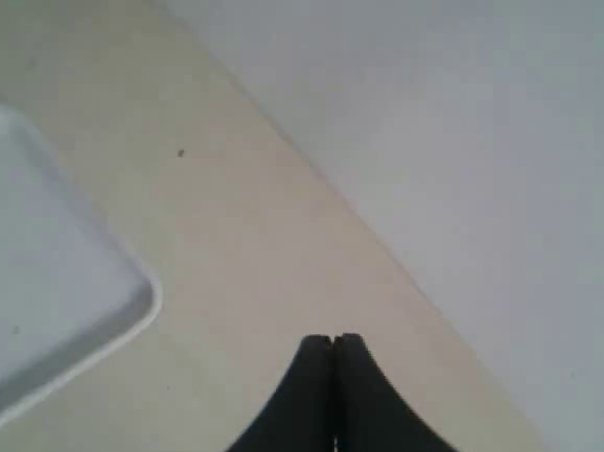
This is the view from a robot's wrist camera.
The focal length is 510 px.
the white tray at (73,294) offset left or right of the gripper (centimeters; use signs: + is right):
-15
